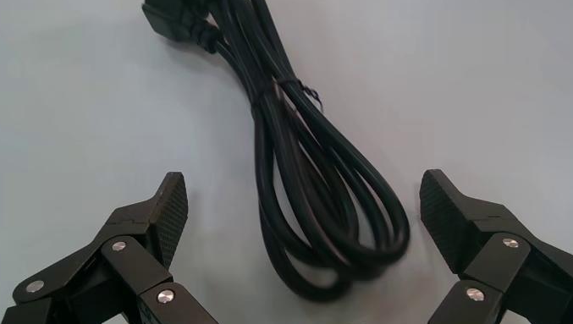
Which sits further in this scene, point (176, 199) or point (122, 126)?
point (122, 126)

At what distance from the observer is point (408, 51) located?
19.8cm

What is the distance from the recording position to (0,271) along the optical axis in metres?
0.17

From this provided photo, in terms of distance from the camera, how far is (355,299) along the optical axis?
0.15 meters

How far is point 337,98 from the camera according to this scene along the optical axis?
0.19m

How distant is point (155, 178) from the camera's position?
181 mm

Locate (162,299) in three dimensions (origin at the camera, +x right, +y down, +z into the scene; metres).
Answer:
(-0.029, 0.032, 0.084)

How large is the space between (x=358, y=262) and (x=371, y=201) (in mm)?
29

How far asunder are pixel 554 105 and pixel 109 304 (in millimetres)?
202

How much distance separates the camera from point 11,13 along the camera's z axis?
0.845 feet

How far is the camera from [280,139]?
0.16 m

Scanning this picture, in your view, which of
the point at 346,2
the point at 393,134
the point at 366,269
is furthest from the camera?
the point at 346,2

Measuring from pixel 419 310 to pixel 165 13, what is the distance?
0.19m

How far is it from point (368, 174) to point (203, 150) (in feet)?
0.27

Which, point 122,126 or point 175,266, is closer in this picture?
point 175,266

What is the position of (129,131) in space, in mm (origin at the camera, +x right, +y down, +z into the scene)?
(-84, -16, 196)

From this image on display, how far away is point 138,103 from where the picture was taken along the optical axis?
8.04 inches

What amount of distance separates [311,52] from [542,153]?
0.402ft

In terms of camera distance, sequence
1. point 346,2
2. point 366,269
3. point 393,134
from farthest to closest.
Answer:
point 346,2 → point 393,134 → point 366,269

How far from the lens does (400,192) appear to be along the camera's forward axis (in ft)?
0.54

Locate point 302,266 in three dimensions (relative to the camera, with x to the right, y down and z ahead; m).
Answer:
(0.007, 0.044, 0.155)

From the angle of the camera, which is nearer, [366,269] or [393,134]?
[366,269]

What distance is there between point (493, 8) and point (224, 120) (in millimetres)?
160
